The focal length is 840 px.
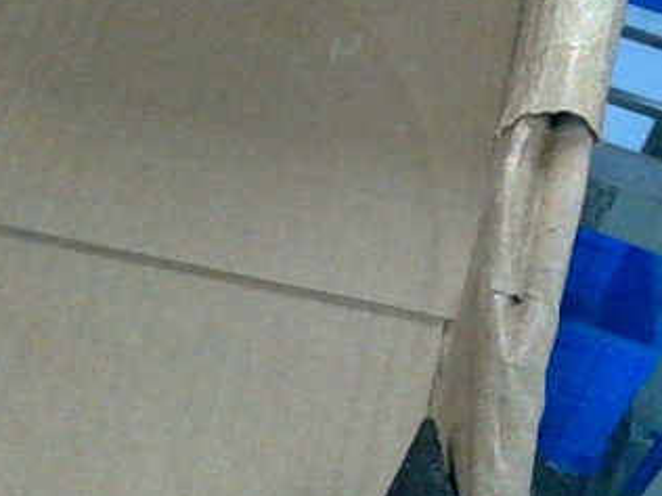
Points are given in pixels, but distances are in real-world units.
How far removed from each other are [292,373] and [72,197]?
0.310ft

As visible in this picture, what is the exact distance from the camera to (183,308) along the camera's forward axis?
10.72 inches

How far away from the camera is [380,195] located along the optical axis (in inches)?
11.21

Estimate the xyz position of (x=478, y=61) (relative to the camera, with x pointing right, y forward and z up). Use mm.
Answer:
(53, 298, 66)

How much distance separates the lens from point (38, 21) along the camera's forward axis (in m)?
0.31

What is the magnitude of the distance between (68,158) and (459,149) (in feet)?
0.43

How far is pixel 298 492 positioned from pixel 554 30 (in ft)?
0.63

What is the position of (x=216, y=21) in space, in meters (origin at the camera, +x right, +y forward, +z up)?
(-0.041, 0.307, 0.081)

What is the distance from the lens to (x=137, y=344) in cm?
26.9

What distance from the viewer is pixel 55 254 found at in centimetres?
27.9

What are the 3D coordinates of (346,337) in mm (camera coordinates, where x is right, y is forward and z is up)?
(5, 268, -29)

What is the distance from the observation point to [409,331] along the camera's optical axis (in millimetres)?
268

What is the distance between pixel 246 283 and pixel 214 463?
0.187 feet

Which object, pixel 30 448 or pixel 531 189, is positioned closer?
pixel 531 189

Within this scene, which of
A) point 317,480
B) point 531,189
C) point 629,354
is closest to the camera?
point 531,189

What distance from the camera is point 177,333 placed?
0.885 ft

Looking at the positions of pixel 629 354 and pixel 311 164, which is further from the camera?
pixel 629 354

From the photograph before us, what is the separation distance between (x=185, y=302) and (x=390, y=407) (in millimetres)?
73

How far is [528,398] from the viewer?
0.08 m

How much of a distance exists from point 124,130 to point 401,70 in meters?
0.10

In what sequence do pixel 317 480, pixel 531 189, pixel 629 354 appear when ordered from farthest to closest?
pixel 629 354, pixel 317 480, pixel 531 189

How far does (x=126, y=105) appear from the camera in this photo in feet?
0.97

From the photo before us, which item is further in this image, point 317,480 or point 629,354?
point 629,354
